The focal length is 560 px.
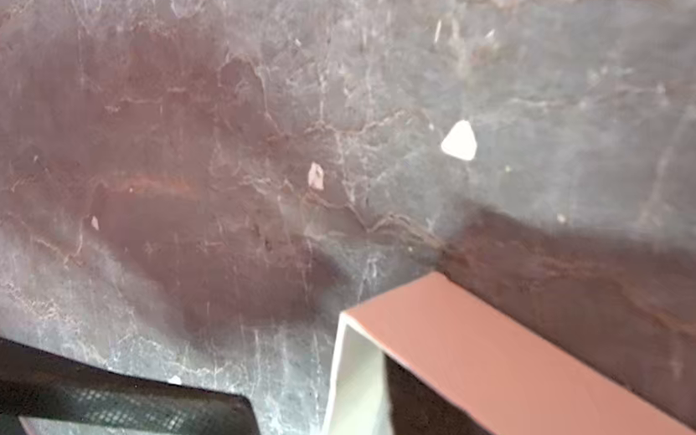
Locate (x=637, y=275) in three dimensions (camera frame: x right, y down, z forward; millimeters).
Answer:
(56, 10, 107)

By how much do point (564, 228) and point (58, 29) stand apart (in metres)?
0.242

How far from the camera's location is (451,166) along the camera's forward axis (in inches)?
5.17

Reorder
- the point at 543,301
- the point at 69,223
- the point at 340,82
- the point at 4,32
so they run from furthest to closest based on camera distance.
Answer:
the point at 4,32 → the point at 69,223 → the point at 340,82 → the point at 543,301

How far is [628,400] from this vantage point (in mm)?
109

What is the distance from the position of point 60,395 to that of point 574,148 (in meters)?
0.126

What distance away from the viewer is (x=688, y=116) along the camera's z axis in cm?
9.7

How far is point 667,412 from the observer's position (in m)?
0.108

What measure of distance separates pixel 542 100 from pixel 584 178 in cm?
1.7

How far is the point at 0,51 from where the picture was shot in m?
0.310

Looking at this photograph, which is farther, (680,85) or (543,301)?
(543,301)

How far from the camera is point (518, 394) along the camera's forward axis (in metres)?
0.104

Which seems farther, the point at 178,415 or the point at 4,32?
the point at 4,32

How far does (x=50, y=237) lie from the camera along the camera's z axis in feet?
0.973

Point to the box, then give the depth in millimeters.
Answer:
[536,387], 107 millimeters

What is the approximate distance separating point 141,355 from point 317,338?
4.37 inches

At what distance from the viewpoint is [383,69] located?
0.140 metres

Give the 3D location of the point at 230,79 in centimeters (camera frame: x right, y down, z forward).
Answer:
(-3.7, -4.2, 18.1)
